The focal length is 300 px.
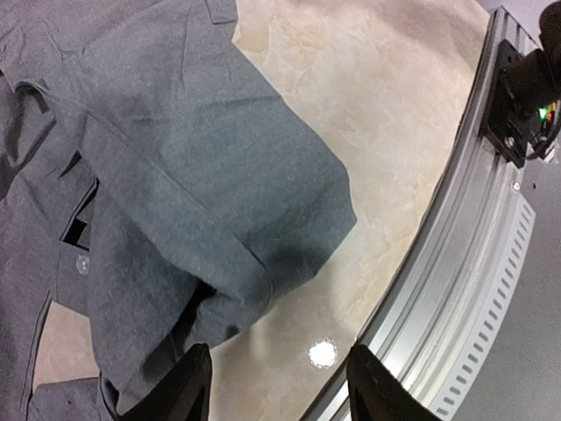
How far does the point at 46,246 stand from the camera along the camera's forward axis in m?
0.157

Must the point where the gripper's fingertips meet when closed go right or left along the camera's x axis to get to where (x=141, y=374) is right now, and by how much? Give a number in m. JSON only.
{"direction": "left", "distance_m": 0.057}

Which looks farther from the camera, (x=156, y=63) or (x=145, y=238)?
(x=156, y=63)

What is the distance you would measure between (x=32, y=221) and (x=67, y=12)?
163mm

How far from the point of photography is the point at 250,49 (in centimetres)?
21.2

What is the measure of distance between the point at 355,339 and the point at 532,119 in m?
0.324

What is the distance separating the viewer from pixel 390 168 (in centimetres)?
21.5

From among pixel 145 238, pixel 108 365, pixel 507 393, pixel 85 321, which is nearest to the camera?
pixel 108 365

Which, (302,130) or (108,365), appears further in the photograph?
(302,130)

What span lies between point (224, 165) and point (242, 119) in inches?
1.45

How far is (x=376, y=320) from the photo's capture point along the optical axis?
19.2cm

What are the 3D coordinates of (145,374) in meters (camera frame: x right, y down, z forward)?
(-0.056, 0.071, 0.103)

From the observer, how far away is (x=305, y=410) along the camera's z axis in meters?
0.172

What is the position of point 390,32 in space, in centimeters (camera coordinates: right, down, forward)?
(11.0, -16.9, 24.5)

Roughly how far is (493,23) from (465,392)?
1.536 feet

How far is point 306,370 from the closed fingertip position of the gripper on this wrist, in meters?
0.104

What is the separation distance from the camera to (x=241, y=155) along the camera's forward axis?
16.2 centimetres

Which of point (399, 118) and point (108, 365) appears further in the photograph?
point (399, 118)

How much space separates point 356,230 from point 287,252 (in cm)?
6.8

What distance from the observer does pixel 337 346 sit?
0.184 m

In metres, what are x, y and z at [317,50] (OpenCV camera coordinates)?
(0.033, -0.129, 0.223)

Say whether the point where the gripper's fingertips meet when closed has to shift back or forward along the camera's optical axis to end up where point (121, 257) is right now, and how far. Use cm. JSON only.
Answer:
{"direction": "forward", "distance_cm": 2.7}

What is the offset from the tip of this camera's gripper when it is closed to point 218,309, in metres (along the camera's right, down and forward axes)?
(-0.028, -0.005, 0.038)

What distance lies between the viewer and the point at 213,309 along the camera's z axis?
0.134 m

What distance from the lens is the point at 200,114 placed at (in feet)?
0.547

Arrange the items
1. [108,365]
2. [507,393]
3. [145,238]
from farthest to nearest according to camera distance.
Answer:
[507,393], [145,238], [108,365]

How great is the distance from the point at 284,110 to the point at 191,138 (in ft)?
0.215
